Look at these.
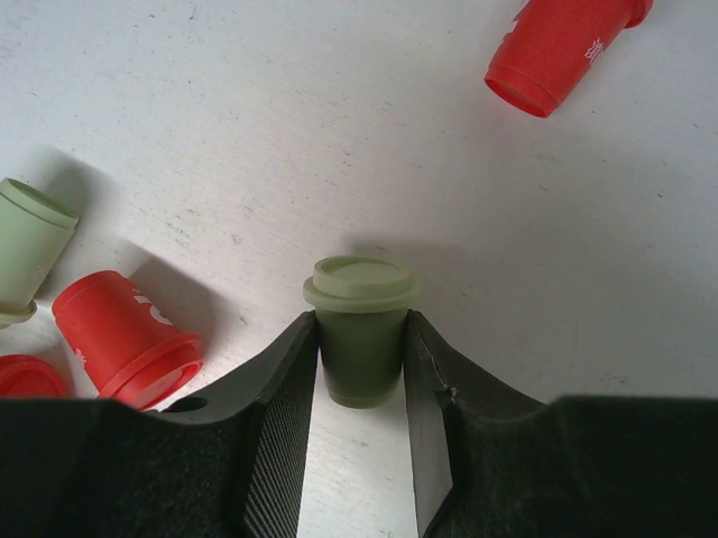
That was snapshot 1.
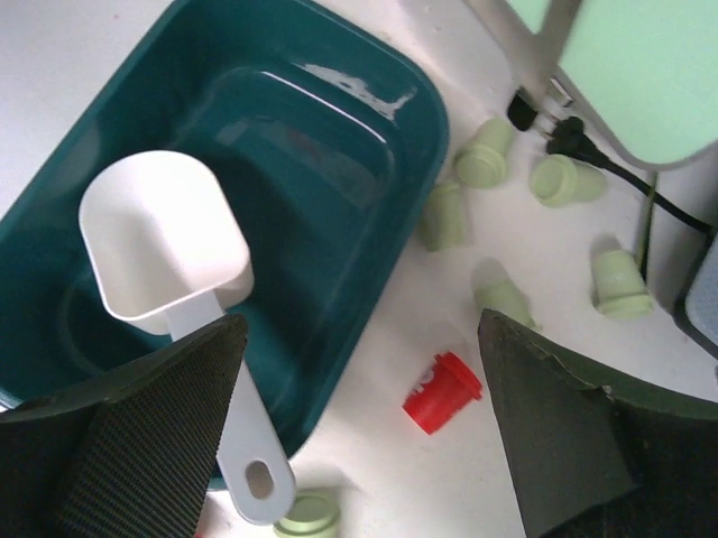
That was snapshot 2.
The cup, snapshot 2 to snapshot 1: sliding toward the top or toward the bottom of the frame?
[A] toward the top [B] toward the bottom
B

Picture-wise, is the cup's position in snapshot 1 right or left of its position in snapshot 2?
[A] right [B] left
B

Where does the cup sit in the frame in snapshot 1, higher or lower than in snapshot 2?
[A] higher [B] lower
B

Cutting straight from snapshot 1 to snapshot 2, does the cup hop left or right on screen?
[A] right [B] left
A

